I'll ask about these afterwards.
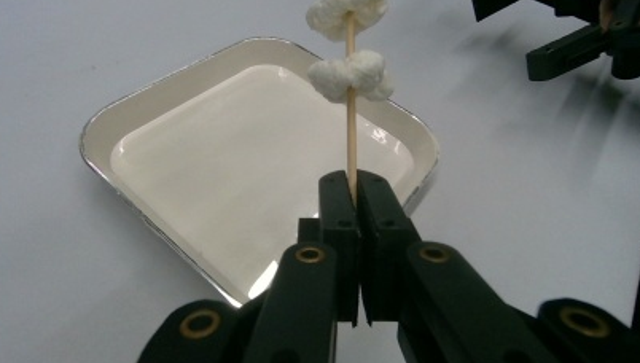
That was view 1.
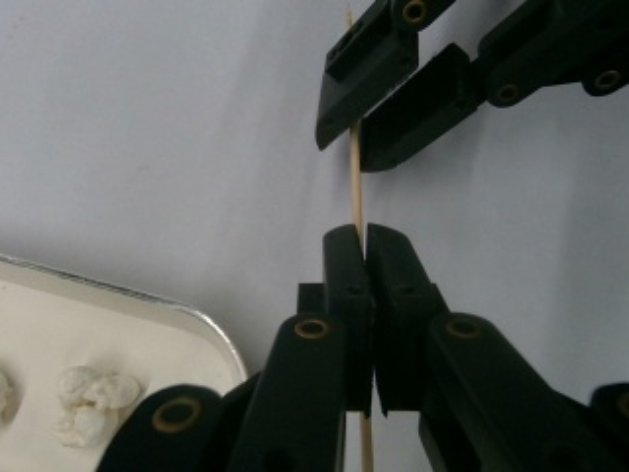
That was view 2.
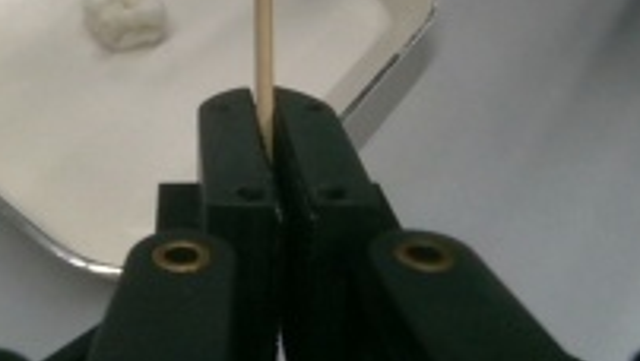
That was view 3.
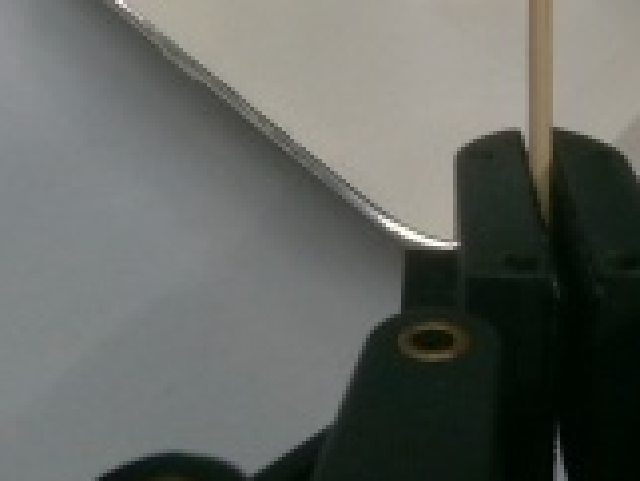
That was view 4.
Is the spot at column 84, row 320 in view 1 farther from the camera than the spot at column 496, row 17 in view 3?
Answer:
no
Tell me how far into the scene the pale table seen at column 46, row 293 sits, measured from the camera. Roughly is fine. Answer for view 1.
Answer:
139 millimetres
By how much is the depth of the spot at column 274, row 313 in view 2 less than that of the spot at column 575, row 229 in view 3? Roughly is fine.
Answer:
56 millimetres
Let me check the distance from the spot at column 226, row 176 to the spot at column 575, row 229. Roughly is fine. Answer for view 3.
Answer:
139 millimetres
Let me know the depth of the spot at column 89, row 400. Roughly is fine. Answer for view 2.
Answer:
129 millimetres
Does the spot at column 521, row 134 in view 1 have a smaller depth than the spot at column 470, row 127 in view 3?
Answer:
no
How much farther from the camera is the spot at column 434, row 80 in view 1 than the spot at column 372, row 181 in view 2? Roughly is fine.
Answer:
126 millimetres
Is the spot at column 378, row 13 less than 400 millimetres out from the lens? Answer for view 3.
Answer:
yes
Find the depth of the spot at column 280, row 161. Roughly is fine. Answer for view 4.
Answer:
168 millimetres
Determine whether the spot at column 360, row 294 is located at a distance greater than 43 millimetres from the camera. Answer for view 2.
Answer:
yes
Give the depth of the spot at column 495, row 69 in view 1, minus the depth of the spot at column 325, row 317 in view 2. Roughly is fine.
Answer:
228 millimetres
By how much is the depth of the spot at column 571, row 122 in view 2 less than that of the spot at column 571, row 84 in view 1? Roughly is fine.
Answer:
157 millimetres
